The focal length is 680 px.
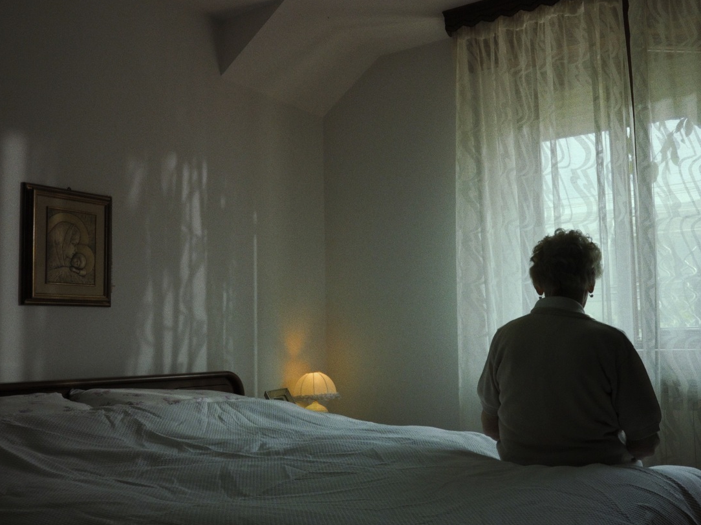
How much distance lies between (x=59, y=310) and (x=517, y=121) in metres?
2.63

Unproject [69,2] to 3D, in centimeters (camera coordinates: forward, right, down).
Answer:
(316, -132, -122)

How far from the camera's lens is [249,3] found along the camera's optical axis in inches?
149

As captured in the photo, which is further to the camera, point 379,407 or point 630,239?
point 379,407

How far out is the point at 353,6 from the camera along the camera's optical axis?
153 inches

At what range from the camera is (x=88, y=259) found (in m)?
3.13

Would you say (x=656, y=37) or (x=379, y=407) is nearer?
(x=656, y=37)

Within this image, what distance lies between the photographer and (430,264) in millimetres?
4288

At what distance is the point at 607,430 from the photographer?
6.07ft

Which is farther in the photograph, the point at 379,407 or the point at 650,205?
the point at 379,407

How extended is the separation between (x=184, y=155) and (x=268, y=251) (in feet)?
2.78

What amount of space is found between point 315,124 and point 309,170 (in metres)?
0.36

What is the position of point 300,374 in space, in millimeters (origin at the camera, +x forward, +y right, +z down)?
(4401, -326, 726)

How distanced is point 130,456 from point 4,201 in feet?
4.57

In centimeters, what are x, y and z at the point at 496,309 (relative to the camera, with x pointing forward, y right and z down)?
(387, 82, 27)

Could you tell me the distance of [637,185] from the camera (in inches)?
138

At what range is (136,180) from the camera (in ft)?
11.2

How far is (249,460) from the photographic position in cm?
195

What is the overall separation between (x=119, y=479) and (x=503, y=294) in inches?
101

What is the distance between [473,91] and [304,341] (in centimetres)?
190

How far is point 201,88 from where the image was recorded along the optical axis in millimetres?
3849
